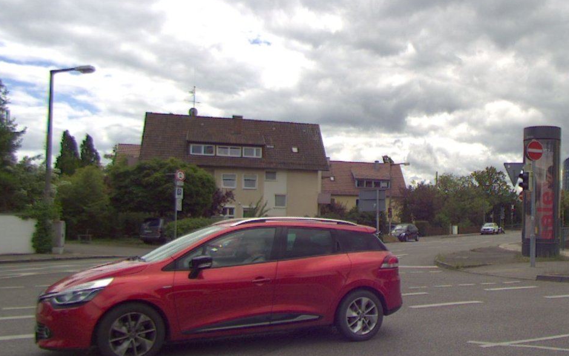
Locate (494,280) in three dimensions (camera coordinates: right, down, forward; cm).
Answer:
(508, 240, 1377)

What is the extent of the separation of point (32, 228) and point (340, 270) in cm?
2292

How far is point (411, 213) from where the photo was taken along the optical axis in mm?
71609

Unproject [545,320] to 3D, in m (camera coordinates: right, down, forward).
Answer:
(3.70, 1.95, 7.91)

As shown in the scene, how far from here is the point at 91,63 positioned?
27422mm

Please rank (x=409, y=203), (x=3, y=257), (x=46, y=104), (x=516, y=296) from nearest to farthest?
(x=516, y=296) → (x=3, y=257) → (x=46, y=104) → (x=409, y=203)

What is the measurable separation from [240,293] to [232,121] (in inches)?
2066

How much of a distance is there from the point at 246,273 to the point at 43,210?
2278 centimetres

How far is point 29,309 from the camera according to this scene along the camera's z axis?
10200 millimetres

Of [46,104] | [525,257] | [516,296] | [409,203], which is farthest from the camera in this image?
[409,203]

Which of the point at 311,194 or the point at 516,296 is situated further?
the point at 311,194

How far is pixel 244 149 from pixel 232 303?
49.9 m

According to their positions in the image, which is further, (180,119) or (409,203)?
(409,203)

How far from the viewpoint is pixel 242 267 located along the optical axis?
681cm

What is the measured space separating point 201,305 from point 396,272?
7.90 feet

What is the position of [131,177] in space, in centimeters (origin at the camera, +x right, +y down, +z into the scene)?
(-873, -1, 3776)

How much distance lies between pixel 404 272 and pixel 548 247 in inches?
615

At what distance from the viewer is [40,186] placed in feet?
95.0

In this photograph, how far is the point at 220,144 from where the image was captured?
57.7m

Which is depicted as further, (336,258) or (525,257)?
(525,257)

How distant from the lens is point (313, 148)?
58.3m

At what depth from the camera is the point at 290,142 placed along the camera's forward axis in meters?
58.3

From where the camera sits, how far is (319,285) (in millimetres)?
7068
